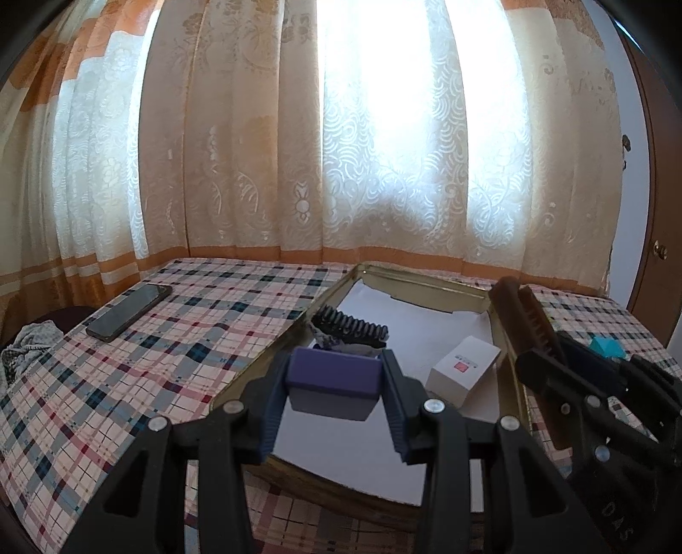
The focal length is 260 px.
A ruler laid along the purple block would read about 38 millimetres.
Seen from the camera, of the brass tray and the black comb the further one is the brass tray.
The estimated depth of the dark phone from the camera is 323 millimetres.
